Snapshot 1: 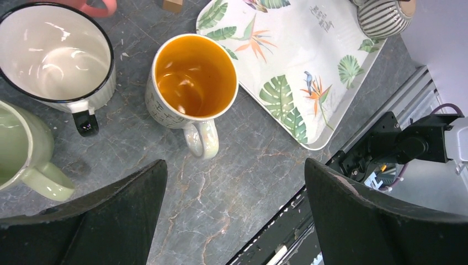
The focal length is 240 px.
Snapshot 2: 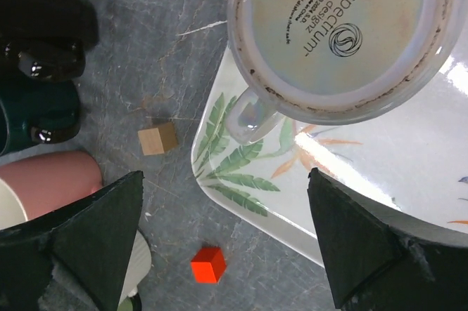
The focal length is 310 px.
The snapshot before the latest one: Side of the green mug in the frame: left.
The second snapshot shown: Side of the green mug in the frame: left.
